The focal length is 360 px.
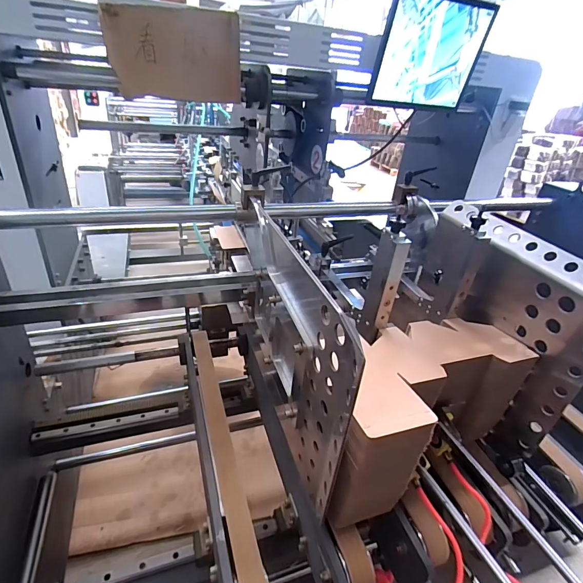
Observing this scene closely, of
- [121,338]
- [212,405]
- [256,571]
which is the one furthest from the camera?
[121,338]

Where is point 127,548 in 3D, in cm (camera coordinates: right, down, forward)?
(-54.4, 85.0, 121.5)

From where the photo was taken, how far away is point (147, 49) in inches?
34.96

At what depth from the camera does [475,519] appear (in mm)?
643

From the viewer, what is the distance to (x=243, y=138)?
1.310m

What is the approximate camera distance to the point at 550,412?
2.140ft

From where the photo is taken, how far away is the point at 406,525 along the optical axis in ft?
2.097

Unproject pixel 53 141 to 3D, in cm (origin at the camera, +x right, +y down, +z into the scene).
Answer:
(-83.1, -52.4, 124.4)

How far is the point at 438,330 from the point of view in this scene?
2.380 ft

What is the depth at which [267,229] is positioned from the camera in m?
0.730

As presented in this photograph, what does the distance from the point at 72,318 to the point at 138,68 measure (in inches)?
34.28

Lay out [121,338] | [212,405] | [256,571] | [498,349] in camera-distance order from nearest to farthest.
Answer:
[256,571], [498,349], [212,405], [121,338]

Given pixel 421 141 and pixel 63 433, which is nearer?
pixel 63 433

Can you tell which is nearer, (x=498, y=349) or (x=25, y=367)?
(x=498, y=349)

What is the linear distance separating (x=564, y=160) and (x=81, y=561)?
2.961m

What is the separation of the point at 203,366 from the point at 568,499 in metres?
0.796

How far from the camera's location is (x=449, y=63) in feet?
3.302

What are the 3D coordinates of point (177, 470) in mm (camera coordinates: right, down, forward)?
(-440, 688, 1408)

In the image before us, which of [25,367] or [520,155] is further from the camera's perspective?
[520,155]

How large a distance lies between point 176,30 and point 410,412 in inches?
39.80

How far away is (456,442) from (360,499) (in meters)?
0.197

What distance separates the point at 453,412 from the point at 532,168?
2262mm

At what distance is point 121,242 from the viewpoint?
2.299 metres
